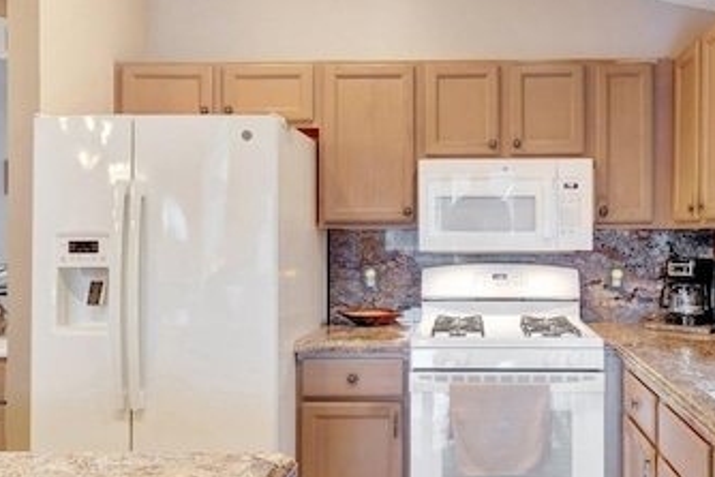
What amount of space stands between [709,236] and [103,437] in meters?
2.70

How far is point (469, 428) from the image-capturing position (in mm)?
2341

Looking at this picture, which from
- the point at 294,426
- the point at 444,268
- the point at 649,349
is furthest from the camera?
the point at 444,268

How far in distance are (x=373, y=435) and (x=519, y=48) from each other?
189cm

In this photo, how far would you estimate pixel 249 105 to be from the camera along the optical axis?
9.74 ft

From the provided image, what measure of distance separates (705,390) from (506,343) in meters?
0.85

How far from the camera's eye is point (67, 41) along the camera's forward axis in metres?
2.72

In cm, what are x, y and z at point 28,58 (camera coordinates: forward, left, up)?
(258, 119, 67)

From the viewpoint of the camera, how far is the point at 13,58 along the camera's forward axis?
259 centimetres

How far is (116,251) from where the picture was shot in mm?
2381

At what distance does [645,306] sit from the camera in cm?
287

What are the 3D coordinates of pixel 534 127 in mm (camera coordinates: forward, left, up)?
(2712, -794, 497)

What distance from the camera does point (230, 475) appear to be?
1048 mm

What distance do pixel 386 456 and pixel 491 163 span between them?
128cm

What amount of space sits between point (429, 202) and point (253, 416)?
1.09 meters

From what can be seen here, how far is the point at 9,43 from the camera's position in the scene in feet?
8.48

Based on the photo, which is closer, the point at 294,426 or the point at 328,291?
the point at 294,426

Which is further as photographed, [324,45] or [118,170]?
[324,45]

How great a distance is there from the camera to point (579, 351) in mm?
2290

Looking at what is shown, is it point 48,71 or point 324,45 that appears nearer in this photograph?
point 48,71

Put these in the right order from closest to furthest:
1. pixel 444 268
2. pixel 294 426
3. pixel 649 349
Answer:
pixel 649 349
pixel 294 426
pixel 444 268

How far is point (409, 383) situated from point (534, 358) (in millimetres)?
493

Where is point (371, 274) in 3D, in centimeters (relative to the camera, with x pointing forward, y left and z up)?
(312, -9, -18)
